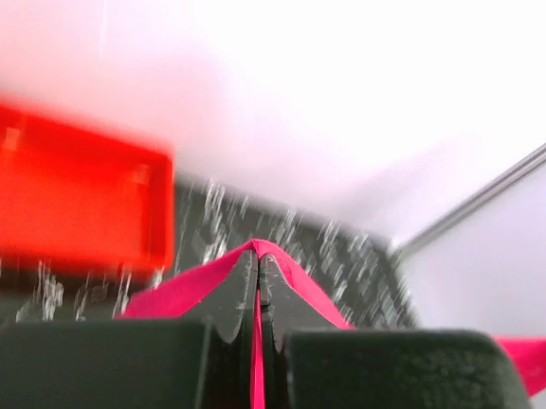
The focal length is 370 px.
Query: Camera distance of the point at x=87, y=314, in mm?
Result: The point at x=87, y=314 sits about 550 mm away.
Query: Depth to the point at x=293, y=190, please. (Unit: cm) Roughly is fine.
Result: Approximately 94 cm.
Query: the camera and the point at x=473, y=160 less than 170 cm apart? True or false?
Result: true
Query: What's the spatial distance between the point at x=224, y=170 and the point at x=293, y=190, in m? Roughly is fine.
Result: That's roughly 0.19 m.
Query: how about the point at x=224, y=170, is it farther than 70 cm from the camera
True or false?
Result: true
